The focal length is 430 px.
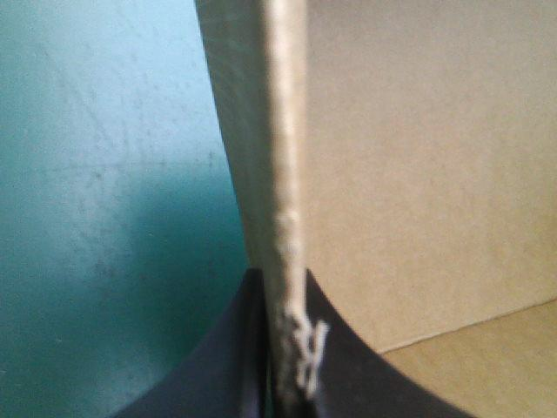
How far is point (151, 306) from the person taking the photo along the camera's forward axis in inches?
10.53

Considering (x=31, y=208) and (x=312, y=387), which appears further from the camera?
(x=31, y=208)

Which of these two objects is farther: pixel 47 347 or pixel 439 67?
pixel 47 347

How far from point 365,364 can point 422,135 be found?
13.4cm

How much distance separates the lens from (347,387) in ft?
0.214

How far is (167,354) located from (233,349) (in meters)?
0.209

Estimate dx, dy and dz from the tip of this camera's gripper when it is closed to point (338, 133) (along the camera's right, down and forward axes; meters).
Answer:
(0.025, -0.054, 0.058)

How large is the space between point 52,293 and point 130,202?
2.66 inches

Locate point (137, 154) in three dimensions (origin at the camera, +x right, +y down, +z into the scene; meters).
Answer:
(-0.089, -0.022, 0.281)

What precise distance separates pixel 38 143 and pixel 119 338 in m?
0.126

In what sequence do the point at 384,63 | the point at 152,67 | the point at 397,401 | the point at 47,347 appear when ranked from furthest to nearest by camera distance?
the point at 152,67 > the point at 47,347 > the point at 384,63 > the point at 397,401

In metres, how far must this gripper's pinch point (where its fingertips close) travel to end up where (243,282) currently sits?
0.018

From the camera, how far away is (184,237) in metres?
0.283

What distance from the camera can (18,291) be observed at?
244mm

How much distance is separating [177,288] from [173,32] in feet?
0.581

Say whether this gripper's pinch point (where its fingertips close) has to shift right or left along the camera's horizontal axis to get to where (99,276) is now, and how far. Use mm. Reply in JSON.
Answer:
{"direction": "left", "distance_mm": 107}

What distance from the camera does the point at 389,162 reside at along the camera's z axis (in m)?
0.186

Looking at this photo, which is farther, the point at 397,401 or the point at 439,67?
the point at 439,67

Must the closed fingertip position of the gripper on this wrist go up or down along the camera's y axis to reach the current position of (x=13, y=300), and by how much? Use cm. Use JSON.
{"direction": "down", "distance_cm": 3.2}

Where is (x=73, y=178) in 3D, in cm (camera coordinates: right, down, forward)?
(-12.3, -0.5, 26.4)

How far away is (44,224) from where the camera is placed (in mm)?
254

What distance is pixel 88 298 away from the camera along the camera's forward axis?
255 millimetres

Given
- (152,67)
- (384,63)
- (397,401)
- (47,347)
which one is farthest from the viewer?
(152,67)

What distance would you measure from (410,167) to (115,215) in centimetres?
18.0

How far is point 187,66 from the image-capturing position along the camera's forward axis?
12.03 inches

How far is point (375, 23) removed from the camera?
169 millimetres

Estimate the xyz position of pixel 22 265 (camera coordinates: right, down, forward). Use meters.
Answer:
(-0.143, 0.044, 0.246)
